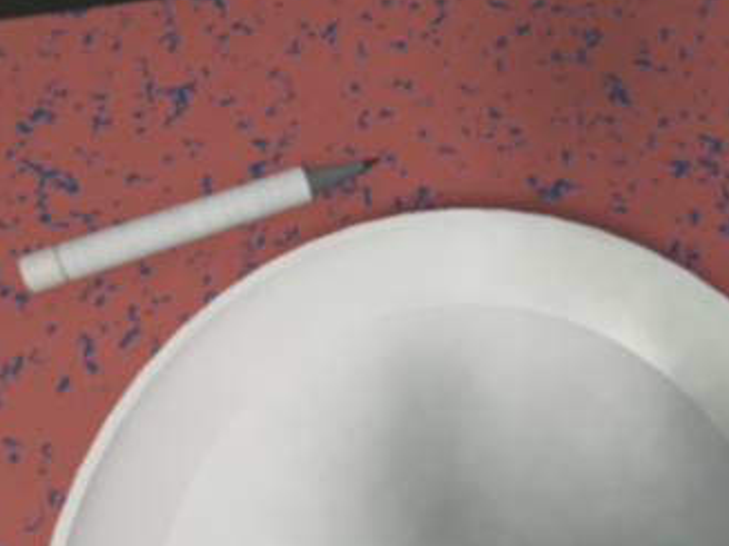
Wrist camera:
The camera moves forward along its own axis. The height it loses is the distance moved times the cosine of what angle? 20°
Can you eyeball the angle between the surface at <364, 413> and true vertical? 90°
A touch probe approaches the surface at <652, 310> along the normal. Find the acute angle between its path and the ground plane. 51°
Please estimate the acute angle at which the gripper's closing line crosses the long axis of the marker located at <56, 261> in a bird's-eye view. 22°
